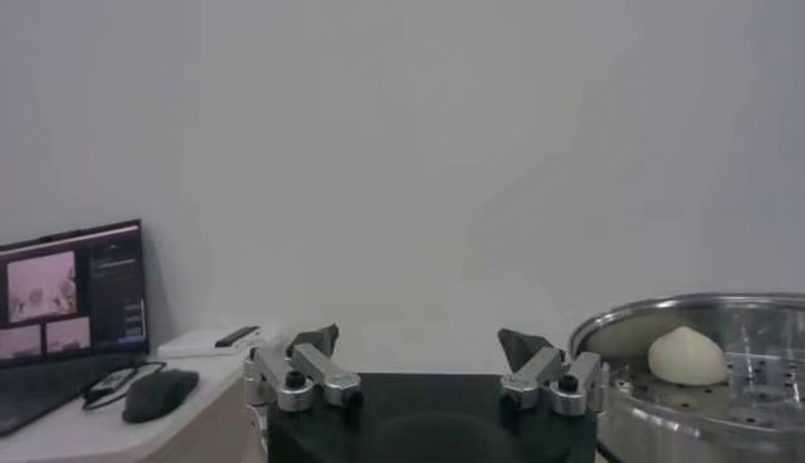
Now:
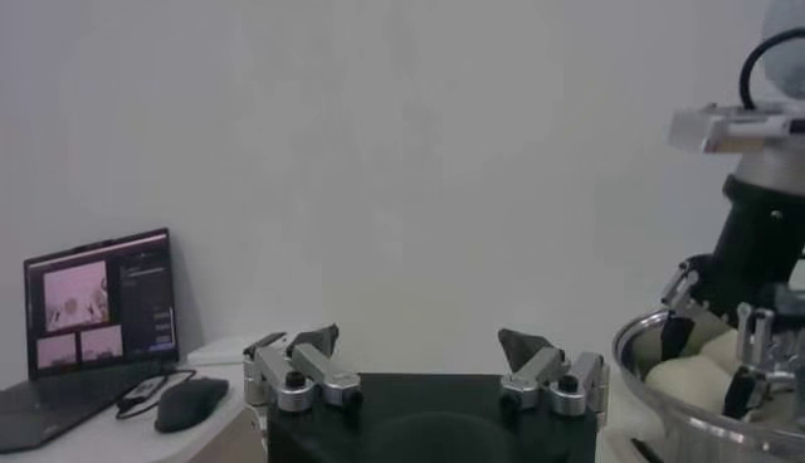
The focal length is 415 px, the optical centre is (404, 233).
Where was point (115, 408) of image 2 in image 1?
[81, 399]
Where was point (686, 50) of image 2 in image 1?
[649, 65]
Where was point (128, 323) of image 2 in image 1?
[97, 315]
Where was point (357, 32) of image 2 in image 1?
[337, 31]
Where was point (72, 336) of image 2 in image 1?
[37, 327]
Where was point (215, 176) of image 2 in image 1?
[190, 169]
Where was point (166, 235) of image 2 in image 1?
[138, 227]
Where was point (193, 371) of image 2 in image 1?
[163, 363]
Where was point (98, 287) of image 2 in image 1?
[66, 278]
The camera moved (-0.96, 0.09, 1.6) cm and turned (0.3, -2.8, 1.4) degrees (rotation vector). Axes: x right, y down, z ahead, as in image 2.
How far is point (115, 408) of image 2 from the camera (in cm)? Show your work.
Match in image 1: (81, 399)
Lens distortion: small
Corrected for the turn = (81, 399) rotated by (-0.3, 2.8, -1.4) degrees = (116, 403)
Parallax in y = 403 - 408 = -5 px, too small to triangulate
Depth ≈ 59.2 cm
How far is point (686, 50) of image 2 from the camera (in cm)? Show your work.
Match in image 1: (649, 65)
Lens distortion: small
Corrected for the turn = (649, 65) rotated by (-0.3, 2.8, -1.4) degrees = (672, 56)
Parallax in x = 672 - 686 = -14 px
Pixels from centre = 672 - 404 = 268 px
Depth = (focal length * move right - pixels from centre * move ahead) / parallax = (415 * (-0.96) - 268 * 1.6) / (-14) = (-398.4 - 428.8) / (-14) = -827.2 / (-14) = 59.1 cm
